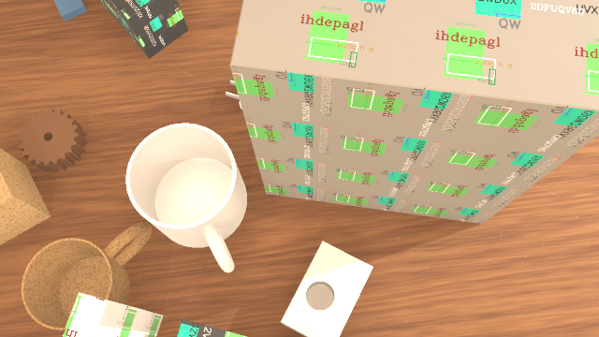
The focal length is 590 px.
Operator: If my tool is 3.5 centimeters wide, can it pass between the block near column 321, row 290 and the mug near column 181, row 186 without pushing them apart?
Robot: Yes.
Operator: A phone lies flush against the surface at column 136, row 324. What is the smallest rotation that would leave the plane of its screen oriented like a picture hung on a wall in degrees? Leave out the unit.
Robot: 0
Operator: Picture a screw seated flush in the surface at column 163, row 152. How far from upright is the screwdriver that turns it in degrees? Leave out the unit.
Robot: 90
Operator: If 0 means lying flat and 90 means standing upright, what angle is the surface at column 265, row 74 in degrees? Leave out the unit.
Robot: 90
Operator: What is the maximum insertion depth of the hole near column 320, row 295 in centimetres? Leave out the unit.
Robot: 2.4
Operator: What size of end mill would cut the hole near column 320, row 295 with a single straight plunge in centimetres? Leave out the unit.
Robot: 2.4
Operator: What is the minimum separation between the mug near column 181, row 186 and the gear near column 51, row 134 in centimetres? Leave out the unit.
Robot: 7.9
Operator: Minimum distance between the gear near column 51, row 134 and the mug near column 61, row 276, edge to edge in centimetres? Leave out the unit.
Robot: 8.5
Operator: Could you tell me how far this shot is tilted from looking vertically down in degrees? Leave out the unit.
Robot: 18
